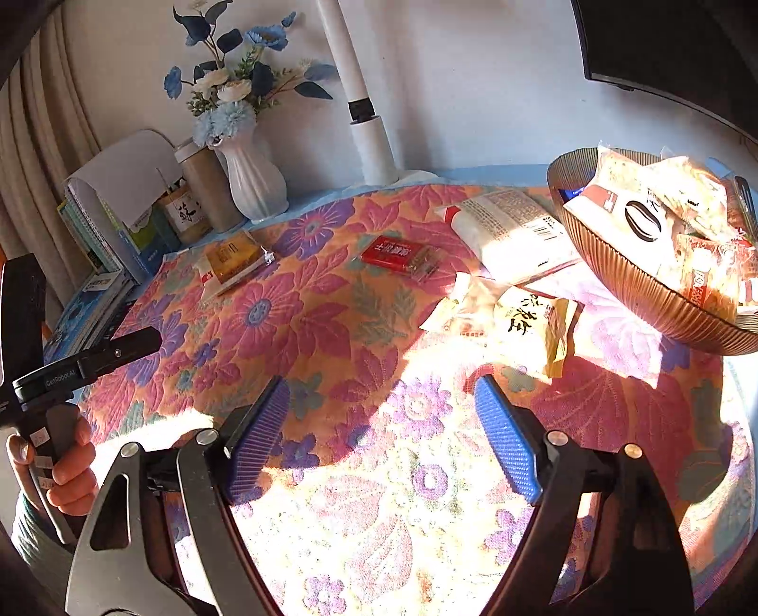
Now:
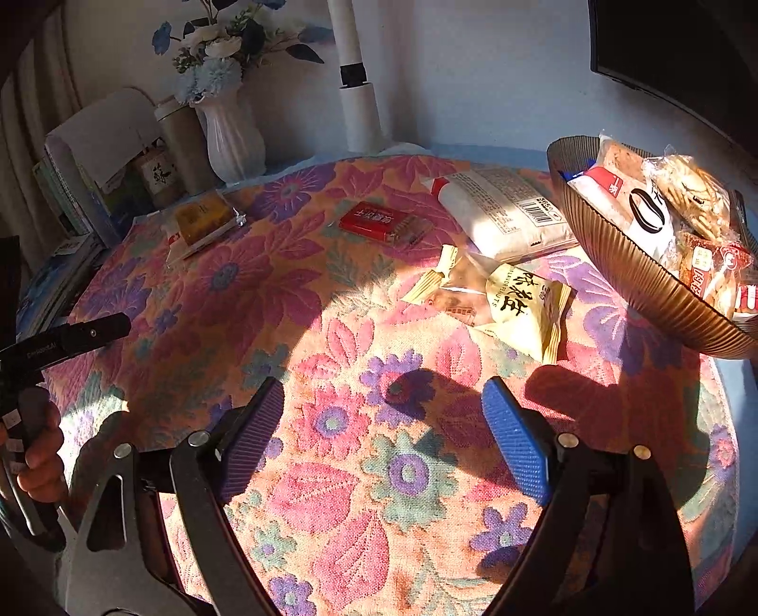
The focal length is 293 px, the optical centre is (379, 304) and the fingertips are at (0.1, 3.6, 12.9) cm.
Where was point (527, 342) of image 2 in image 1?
[535, 358]
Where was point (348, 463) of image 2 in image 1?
[377, 473]
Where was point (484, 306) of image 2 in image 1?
[493, 329]
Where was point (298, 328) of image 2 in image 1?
[329, 357]
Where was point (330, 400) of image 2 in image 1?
[361, 419]
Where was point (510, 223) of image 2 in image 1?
[518, 246]
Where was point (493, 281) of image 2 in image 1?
[501, 305]
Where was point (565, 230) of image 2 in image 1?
[571, 246]
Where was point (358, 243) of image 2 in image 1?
[380, 276]
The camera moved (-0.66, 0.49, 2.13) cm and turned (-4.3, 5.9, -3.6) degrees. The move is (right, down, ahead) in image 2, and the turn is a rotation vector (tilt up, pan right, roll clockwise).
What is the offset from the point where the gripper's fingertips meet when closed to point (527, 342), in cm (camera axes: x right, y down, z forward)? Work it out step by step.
Match in image 1: (535, 358)
Lens distortion: too large to triangulate
Depth by eye ≈ 14.1 cm
Right of the camera ≈ 7.9 cm
Down from the camera ≈ 2.0 cm
Offset = (right, down, depth) - fingertips = (7.9, 2.0, 14.1) - (0.1, 3.6, 12.9) = (7.8, -1.6, 1.2) cm
Between the fingers? no
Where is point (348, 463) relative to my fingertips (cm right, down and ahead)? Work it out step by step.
Match in image 1: (377, 473)
Lens distortion: too large to triangulate
Depth by eye ≈ 13.0 cm
Right of the camera ≈ -1.5 cm
Down from the camera ≈ 7.9 cm
Offset = (right, down, depth) - fingertips = (-1.5, 7.9, 13.0) - (0.1, 3.6, 12.9) = (-1.6, 4.3, 0.1) cm
Between the fingers? no
